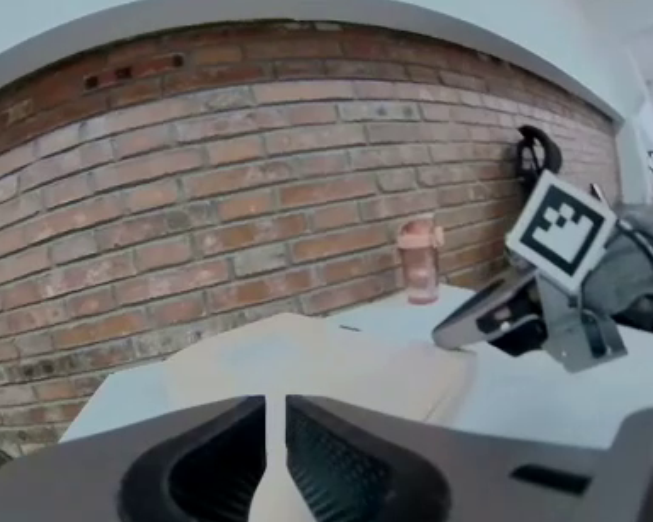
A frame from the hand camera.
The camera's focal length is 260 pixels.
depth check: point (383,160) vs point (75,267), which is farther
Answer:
point (383,160)
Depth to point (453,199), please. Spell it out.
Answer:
sixty-nine centimetres
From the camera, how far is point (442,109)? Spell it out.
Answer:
sixty-six centimetres
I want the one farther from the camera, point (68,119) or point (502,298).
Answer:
point (68,119)
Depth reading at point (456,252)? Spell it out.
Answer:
seventy-one centimetres
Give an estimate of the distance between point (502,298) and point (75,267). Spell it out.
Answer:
sixty-six centimetres
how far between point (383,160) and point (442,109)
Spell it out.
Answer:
twenty-eight centimetres
